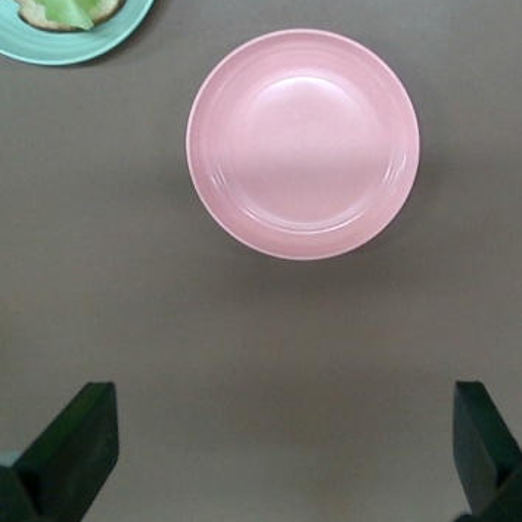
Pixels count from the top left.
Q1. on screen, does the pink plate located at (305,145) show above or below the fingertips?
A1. above

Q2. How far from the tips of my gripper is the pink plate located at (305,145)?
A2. around 35.5 cm

